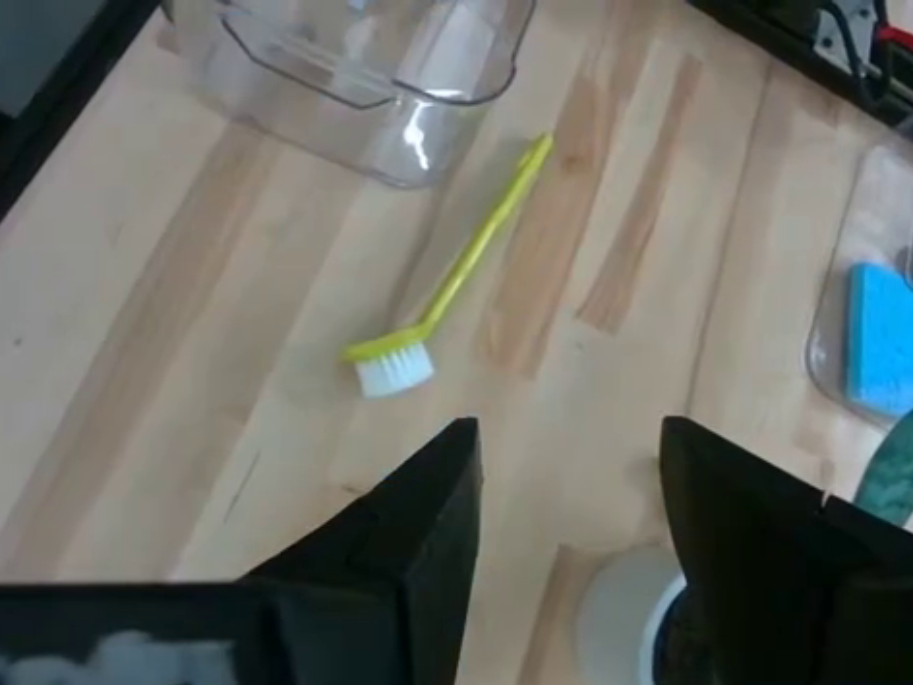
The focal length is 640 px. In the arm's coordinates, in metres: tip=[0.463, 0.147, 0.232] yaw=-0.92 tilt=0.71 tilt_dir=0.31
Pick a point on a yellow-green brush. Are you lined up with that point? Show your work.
Yellow-green brush: pixel (465, 269)
Where the gripper would land, going straight down: (416, 508)
Error right in the picture: about 0.019 m
Error up in the picture: about 0.129 m
Picture right, in the arm's axes = (cos(yaw), sin(yaw)) = (cos(-0.92), sin(-0.92)) = (0.606, -0.796)
Picture up, in the arm's axes = (-sin(yaw), cos(yaw)) = (0.796, 0.606)
Move = error right * picture right + error up * picture up = 0.019 * (0.606, -0.796) + 0.129 * (0.796, 0.606) = (0.114, 0.063) m
Target = tip + move = (0.463, 0.147) + (0.114, 0.063) = (0.577, 0.210) m
Distance to move = sqrt(0.114^2 + 0.063^2) = 0.130 m
Lined up (within 0.02 m)? 0.130 >= 0.02, so no
